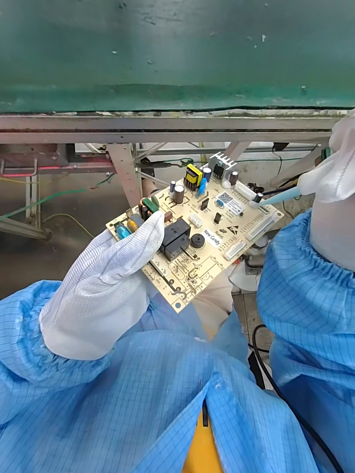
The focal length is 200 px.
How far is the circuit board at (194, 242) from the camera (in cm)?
17.9
